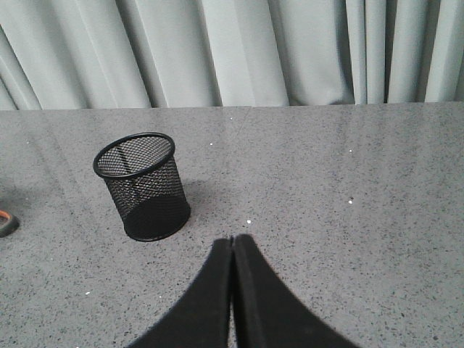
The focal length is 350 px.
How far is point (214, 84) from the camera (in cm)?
69.5
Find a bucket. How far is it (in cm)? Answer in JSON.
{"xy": [143, 185], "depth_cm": 36.2}
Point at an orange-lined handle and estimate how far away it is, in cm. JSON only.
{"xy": [6, 222], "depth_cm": 46.7}
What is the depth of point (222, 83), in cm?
67.0
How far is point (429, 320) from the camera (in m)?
0.284
